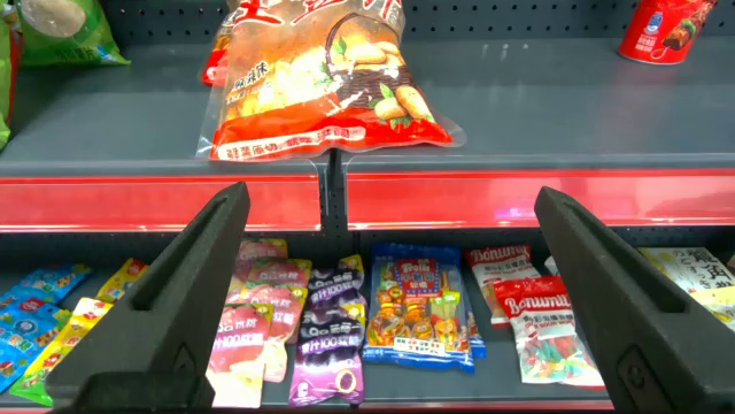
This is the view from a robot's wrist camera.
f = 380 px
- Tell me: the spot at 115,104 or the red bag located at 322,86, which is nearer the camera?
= red bag located at 322,86
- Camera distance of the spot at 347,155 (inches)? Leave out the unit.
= 11.0
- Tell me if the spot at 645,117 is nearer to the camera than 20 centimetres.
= Nope.
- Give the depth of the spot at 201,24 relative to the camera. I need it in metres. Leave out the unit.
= 0.496
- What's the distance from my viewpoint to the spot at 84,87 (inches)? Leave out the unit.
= 15.9
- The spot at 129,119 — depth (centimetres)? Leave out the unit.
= 34.3
